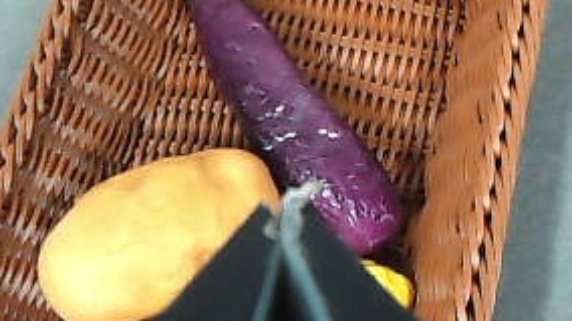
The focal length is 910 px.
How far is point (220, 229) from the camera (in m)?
0.322
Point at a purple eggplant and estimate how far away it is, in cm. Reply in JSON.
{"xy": [278, 97], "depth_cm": 35.6}
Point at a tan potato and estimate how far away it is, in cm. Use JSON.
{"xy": [141, 239], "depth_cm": 31.9}
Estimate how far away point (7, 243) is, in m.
0.348
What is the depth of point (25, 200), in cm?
35.3
